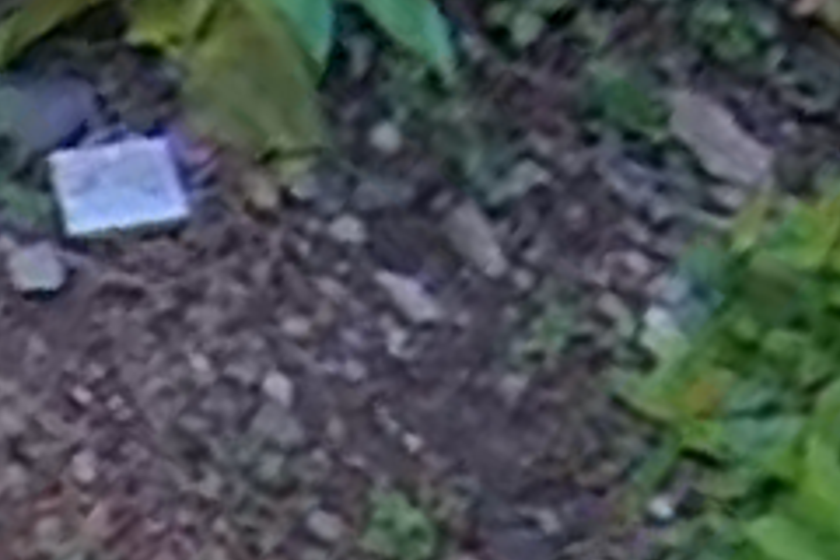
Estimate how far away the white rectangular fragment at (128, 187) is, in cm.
80.8
